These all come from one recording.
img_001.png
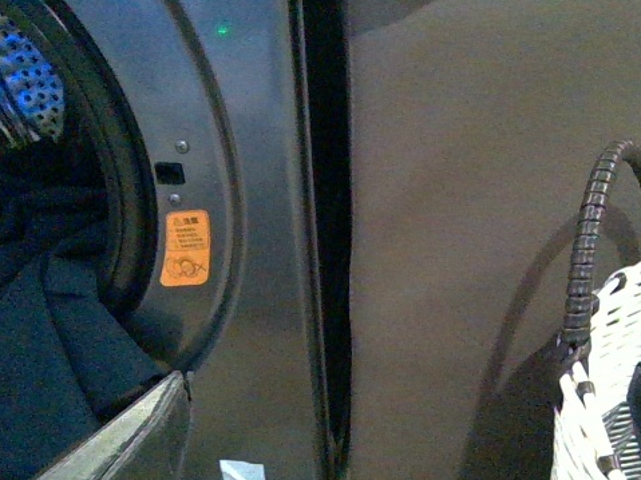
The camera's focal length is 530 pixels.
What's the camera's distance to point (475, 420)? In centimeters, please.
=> 44.0 centimetres
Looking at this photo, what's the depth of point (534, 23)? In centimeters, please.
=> 29.4 centimetres
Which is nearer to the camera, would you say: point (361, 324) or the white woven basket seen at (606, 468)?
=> the white woven basket seen at (606, 468)
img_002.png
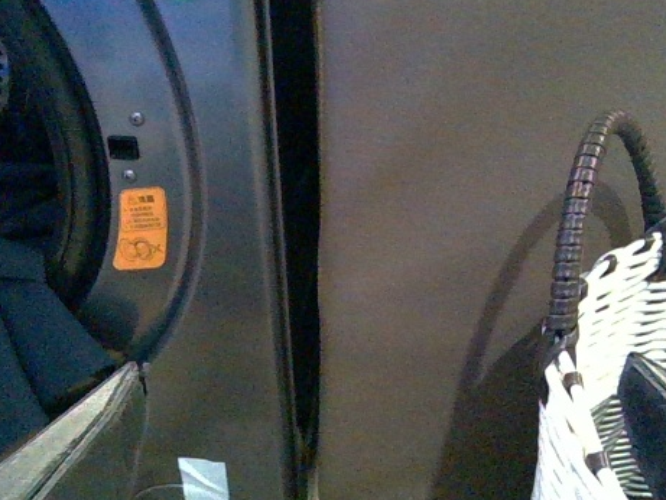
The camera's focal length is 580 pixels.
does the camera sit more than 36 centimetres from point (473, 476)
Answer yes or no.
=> yes
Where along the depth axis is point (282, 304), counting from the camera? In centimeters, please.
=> 40.8 centimetres
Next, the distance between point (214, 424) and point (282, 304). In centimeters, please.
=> 13.1 centimetres
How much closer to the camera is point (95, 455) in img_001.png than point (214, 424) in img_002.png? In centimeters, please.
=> 38.8 centimetres
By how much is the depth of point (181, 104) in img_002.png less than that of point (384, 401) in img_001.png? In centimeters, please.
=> 12.1 centimetres
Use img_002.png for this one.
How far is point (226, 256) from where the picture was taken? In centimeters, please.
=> 38.1 centimetres
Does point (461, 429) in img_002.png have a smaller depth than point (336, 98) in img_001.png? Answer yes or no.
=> no
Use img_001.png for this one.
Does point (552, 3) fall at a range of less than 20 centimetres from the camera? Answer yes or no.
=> no
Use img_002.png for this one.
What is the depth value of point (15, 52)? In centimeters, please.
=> 33.0 centimetres
